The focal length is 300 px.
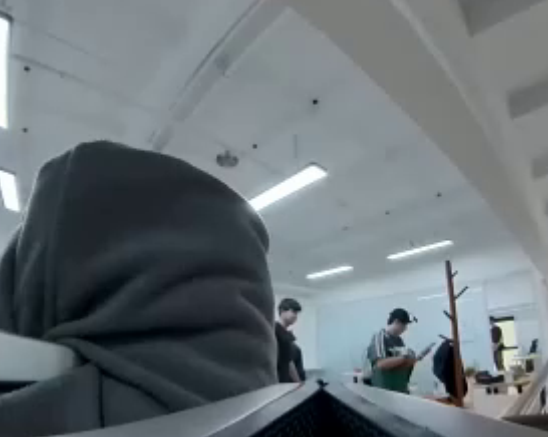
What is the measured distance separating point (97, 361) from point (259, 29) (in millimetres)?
2334

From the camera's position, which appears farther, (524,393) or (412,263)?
(412,263)

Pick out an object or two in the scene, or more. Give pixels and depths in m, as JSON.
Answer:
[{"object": "garment", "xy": [121, 281], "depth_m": 0.190}]

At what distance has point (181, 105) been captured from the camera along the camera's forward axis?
275.2cm

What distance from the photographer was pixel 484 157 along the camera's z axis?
3.967 feet

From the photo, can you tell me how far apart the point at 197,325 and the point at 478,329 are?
5.976 meters

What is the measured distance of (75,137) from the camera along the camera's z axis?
3215mm

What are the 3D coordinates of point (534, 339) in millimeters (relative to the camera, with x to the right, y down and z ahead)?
(5034, 2393, 4305)

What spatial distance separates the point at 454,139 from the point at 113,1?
2417 mm

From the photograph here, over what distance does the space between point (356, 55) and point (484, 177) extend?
3.451 ft

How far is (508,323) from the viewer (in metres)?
4.772

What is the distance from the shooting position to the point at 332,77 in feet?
8.578

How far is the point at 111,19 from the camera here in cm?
198.9

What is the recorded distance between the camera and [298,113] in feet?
10.122

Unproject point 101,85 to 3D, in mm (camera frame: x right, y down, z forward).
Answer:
(-1615, -1221, 2565)

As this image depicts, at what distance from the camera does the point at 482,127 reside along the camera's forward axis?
1036mm

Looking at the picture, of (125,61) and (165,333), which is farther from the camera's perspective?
(125,61)

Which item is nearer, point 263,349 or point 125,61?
point 263,349
